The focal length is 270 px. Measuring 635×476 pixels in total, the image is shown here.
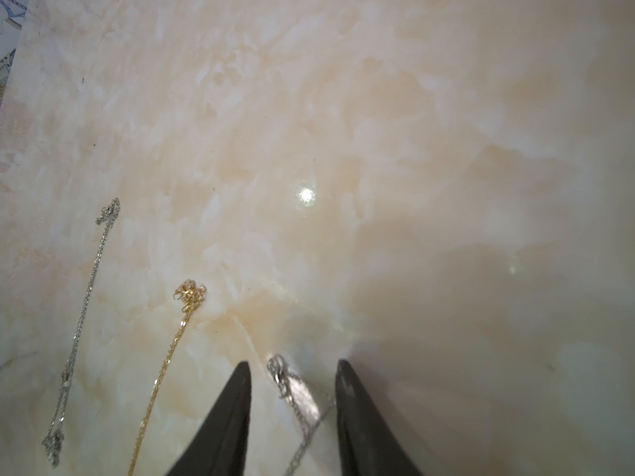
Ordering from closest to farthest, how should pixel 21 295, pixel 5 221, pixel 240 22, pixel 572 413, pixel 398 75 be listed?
pixel 572 413 < pixel 398 75 < pixel 240 22 < pixel 21 295 < pixel 5 221

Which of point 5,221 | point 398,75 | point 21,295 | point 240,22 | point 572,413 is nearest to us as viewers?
point 572,413

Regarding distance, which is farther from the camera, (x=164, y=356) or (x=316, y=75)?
(x=164, y=356)

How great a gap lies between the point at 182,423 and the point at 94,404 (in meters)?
0.091

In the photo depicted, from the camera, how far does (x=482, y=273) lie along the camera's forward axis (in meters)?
0.087

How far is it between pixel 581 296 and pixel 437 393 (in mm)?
46

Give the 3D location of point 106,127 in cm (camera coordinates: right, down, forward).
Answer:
(-17.8, -8.6, 20.4)

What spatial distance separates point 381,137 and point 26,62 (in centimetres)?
53.6

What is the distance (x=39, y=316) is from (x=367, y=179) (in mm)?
314

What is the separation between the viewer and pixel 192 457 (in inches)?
2.41

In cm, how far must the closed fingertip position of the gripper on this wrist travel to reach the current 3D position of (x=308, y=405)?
1.7

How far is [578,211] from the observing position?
7.9 cm

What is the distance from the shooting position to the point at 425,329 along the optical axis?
9.2cm

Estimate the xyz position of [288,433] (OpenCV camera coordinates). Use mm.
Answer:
(-12, 73, 109)

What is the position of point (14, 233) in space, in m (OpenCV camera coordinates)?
(-0.357, -0.004, 0.279)

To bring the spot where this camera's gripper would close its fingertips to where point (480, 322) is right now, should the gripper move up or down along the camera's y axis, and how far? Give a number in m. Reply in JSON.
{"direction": "up", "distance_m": 0.024}

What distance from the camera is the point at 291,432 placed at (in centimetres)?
10.8

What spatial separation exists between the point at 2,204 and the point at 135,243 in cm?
32.9

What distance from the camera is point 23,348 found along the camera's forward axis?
0.233 metres

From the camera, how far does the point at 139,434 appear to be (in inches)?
5.82

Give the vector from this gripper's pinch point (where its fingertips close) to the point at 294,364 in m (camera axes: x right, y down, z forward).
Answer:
(-0.001, 0.001, 0.014)

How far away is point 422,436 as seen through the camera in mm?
89

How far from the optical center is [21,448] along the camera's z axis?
21.2 centimetres

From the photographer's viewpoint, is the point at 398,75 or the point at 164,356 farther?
the point at 164,356

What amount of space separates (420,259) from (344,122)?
0.194ft

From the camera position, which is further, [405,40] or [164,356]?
[164,356]

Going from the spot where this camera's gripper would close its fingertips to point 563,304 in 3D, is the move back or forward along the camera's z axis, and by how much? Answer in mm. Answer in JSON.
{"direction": "back", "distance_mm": 18}
